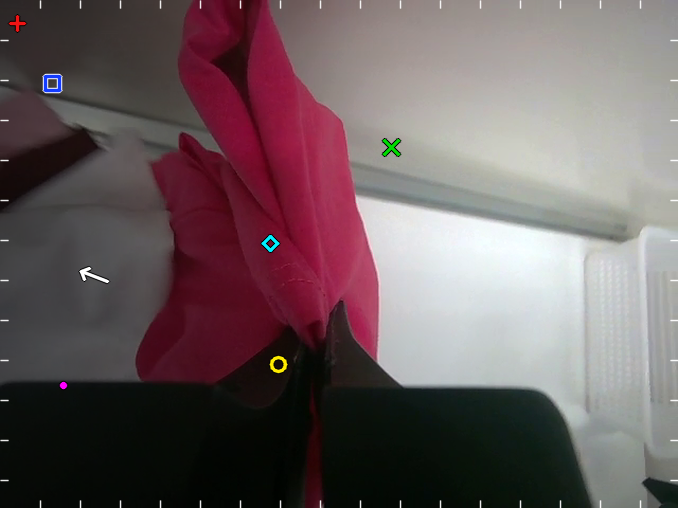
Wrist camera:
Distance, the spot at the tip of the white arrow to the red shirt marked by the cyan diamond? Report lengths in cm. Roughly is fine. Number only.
16
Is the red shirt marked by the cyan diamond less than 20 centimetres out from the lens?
yes
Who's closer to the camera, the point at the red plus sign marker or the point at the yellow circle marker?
point at the yellow circle marker
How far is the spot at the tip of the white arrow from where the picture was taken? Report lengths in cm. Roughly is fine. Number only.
23
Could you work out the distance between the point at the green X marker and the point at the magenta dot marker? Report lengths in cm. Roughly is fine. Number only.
46
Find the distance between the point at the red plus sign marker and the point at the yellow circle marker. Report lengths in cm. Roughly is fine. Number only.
33
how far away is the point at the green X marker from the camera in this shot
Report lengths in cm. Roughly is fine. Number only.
46
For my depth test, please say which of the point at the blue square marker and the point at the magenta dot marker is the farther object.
point at the blue square marker
